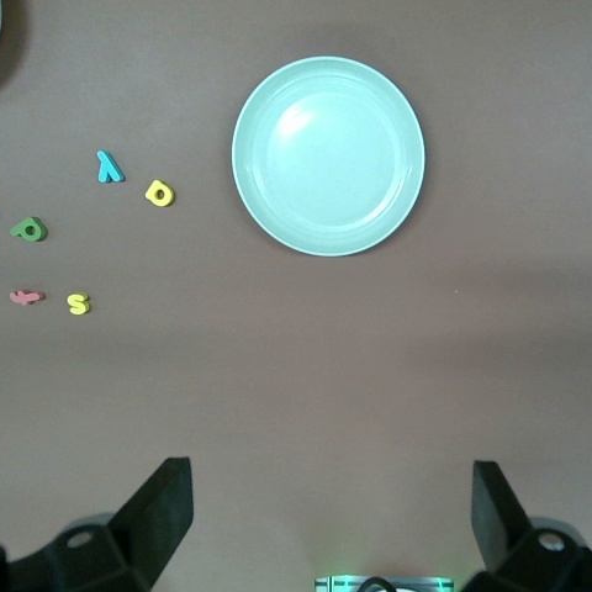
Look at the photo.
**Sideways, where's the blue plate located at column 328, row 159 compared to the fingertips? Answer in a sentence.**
My estimate is 28 millimetres left.

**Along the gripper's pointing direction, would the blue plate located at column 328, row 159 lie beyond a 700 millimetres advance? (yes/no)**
no

